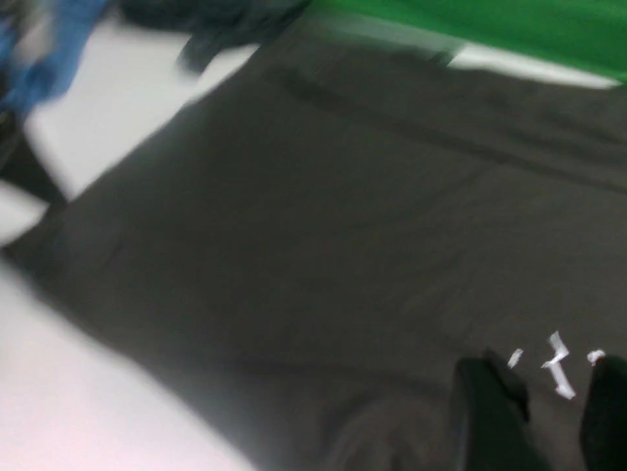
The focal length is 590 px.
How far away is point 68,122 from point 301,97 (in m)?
0.26

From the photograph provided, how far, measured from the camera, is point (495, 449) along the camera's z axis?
0.266 feet

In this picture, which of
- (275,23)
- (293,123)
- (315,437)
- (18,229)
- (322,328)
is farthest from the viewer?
(275,23)

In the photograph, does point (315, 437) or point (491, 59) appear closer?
point (315, 437)

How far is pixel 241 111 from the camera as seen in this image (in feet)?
2.18

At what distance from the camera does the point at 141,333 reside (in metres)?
0.48

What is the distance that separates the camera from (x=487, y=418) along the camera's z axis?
87 mm

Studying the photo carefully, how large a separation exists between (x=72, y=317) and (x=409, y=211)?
30.6 cm

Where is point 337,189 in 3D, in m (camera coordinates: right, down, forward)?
(0.024, -0.045, 0.573)

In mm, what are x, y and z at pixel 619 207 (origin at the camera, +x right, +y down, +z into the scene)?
(277, -26, 535)

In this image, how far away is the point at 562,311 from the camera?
1.533 ft

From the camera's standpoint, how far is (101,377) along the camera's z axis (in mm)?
453

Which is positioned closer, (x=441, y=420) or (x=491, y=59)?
(x=441, y=420)

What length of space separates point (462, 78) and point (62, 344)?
49.6 centimetres

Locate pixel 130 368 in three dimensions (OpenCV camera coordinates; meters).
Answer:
(-0.141, 0.102, 0.457)

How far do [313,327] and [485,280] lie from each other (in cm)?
14.9

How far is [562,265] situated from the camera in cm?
49.6

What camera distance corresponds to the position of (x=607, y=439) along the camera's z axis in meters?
0.10

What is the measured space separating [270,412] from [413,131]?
335 millimetres

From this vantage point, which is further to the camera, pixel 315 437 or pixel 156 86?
pixel 156 86

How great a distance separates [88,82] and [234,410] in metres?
0.48

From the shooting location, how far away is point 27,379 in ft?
1.50

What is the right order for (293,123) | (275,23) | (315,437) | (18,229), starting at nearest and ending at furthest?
(315,437) < (18,229) < (293,123) < (275,23)
